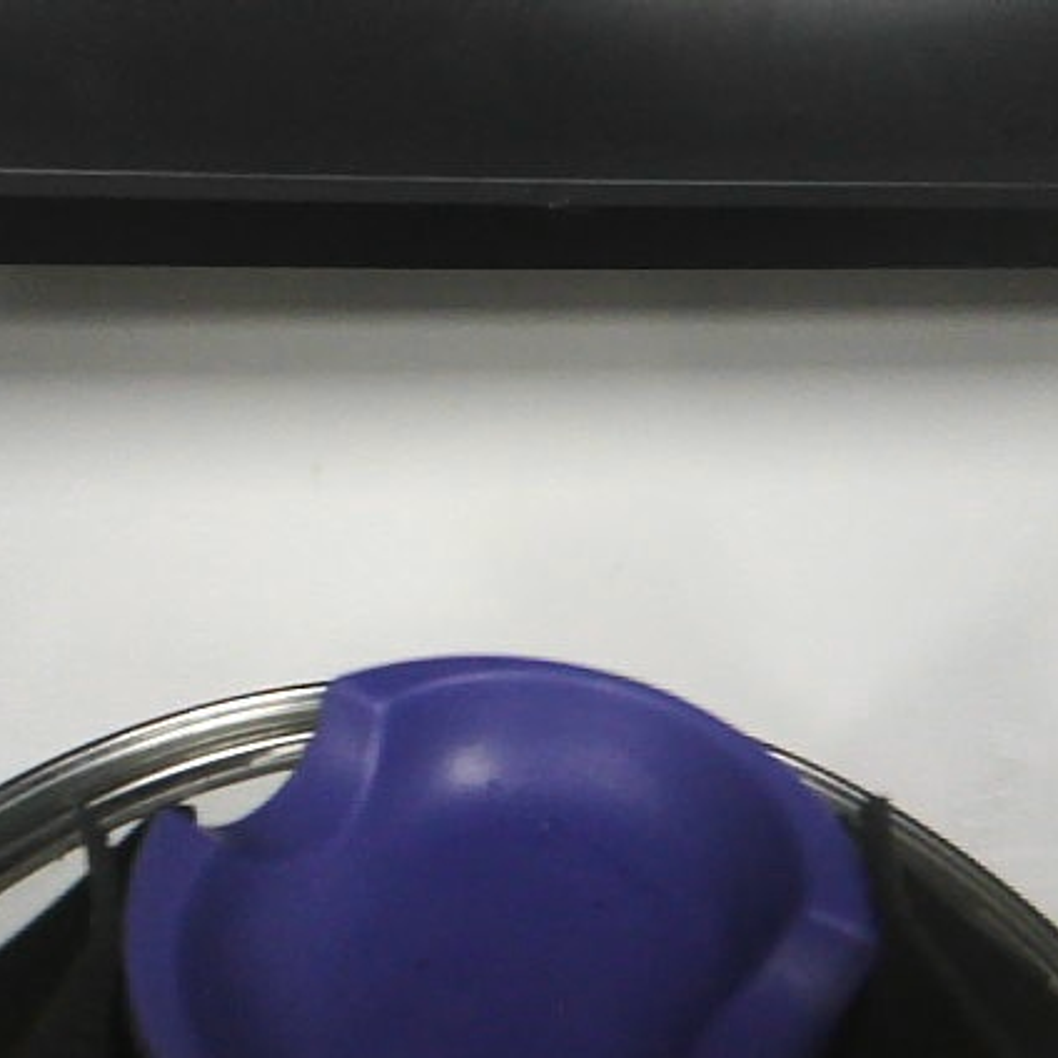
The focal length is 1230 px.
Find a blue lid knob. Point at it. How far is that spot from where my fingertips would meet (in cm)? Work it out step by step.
Where the fingertips would meet: pixel (506, 899), depth ≈ 11.6 cm
Blue lid knob: pixel (540, 936), depth ≈ 10.8 cm
Ahead = object depth - fingertip depth = 10.8 - 11.6 = -0.8 cm
Right of the fingertips ≈ 0.3 cm
Down from the fingertips ≈ 0.1 cm
Straight-line distance = √(ahead² + right² + down²) = √((-0.8)² + 0.3² + 0.1²) = 0.9 cm
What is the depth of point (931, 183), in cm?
32.2
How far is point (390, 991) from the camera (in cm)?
10.2
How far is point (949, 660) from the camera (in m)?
0.46
